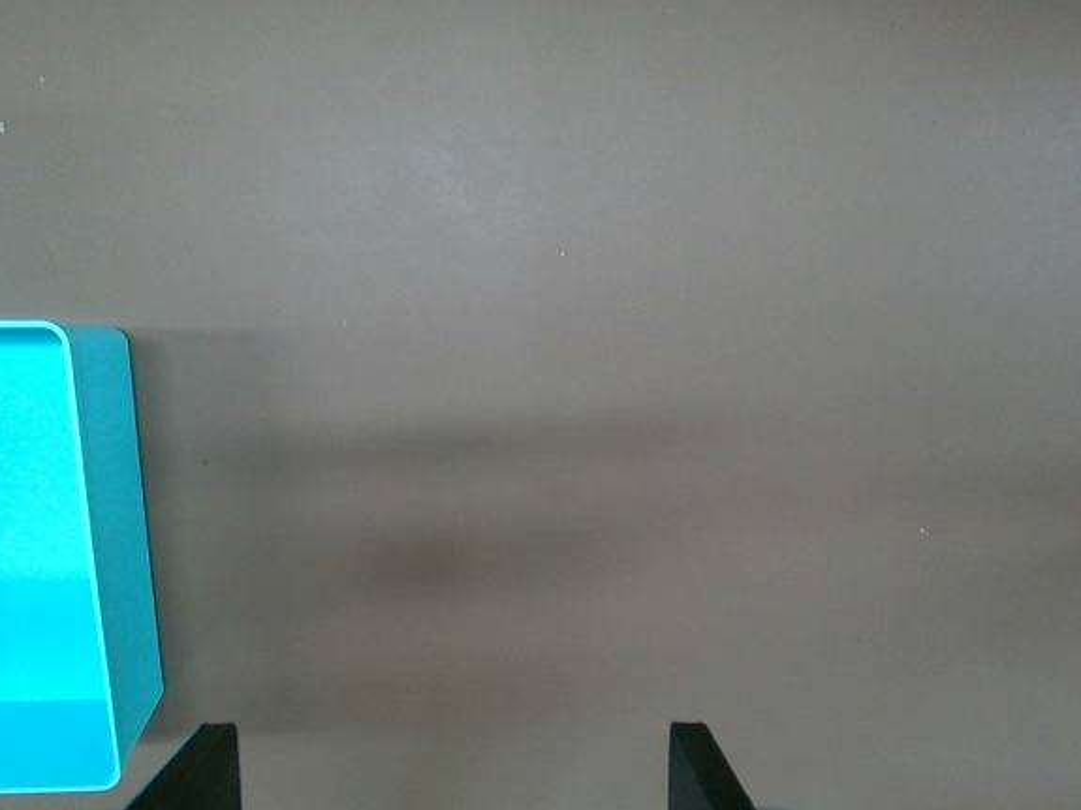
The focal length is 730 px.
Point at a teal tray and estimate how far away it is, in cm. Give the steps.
Position in the image: (27, 628)
Endpoints: (29, 322), (29, 792)
Size in the image = 792 − 322 = 470 px
Physical size ≈ 33.9 cm
Depth = focal length × physical size ÷ size in the image = 730 × 33.9 ÷ 470 = 52.7 cm
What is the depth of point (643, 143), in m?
0.52
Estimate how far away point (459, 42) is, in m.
0.50
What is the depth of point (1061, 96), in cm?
52.4
